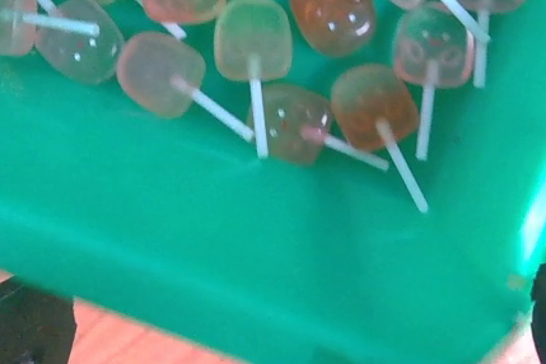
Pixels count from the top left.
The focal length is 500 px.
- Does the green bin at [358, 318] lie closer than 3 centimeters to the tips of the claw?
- Yes.
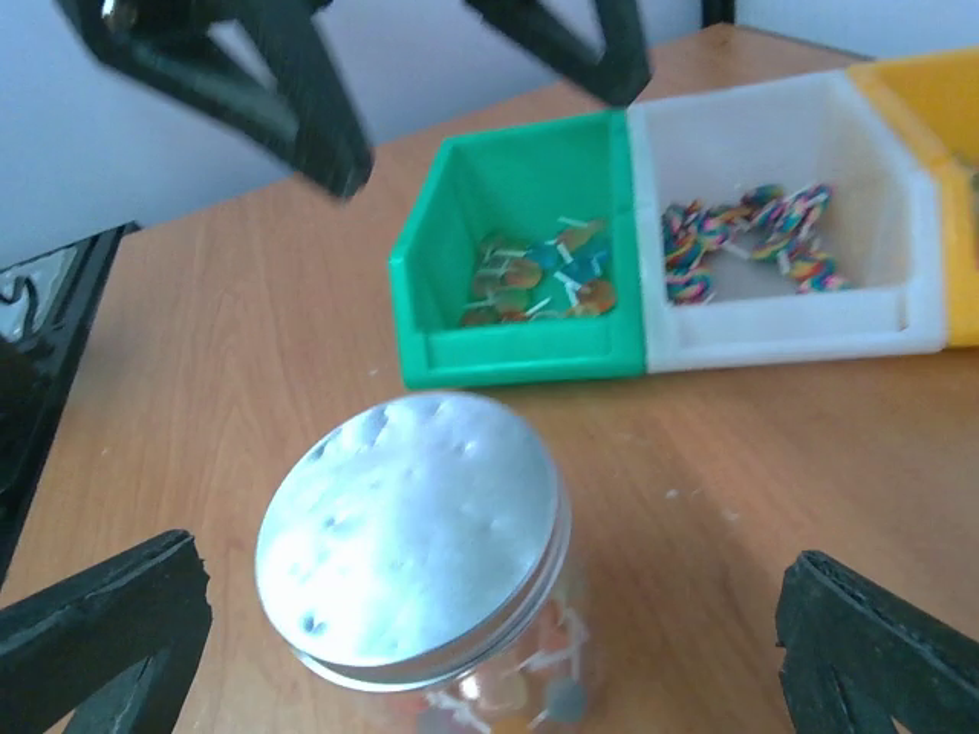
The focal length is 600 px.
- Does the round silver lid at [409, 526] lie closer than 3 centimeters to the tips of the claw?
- No.
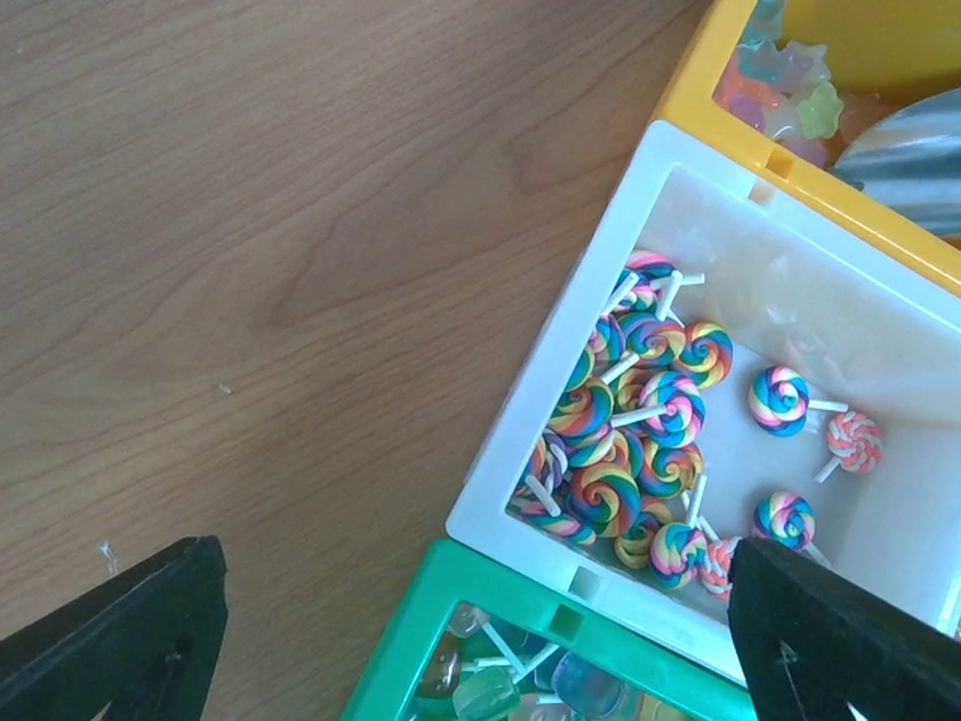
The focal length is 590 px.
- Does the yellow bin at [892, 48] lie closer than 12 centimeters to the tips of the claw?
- No.
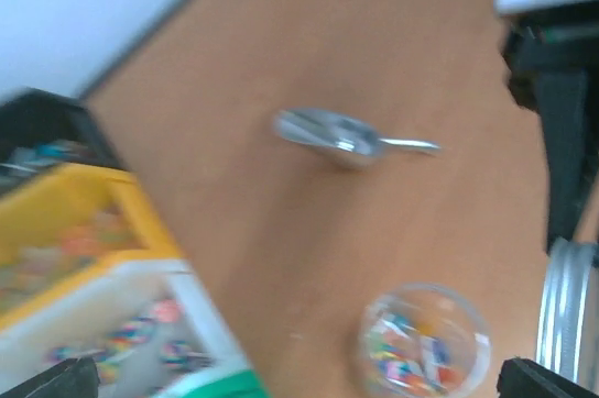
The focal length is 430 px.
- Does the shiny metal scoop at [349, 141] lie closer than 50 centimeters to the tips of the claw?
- Yes.
